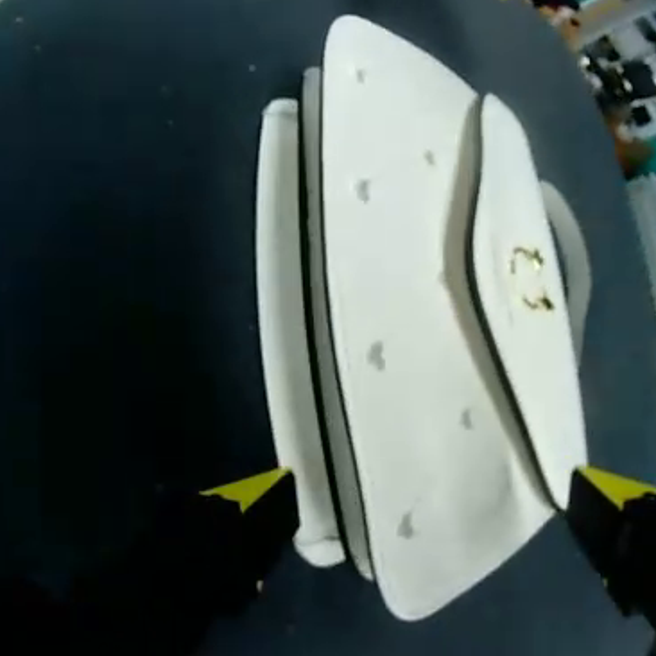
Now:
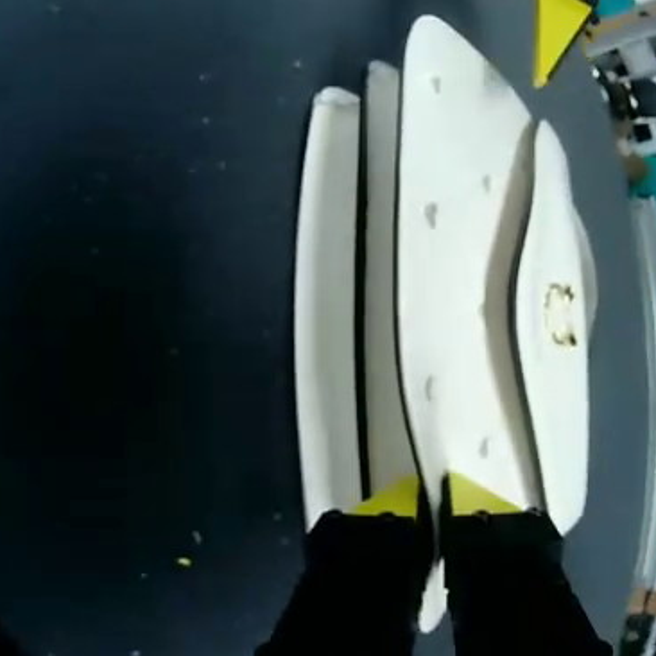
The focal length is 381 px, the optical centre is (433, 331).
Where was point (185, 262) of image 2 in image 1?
[159, 253]
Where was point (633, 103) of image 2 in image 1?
[627, 86]
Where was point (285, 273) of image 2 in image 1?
[250, 256]
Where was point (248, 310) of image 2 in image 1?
[216, 291]
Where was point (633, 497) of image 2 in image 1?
[655, 477]
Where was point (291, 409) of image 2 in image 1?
[261, 381]
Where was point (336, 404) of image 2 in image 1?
[303, 375]
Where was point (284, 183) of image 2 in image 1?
[246, 179]
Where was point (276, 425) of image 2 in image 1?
[246, 396]
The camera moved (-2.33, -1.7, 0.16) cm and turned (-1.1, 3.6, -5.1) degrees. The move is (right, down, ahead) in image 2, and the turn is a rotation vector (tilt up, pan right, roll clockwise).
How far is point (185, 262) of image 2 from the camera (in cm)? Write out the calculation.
Same point in image 1: (159, 253)
Lens distortion: too large to triangulate
Estimated depth ≈ 9.8 cm
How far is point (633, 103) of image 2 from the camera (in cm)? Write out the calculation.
Same point in image 1: (627, 86)
Lens distortion: too large to triangulate
Estimated depth ≈ 156.4 cm
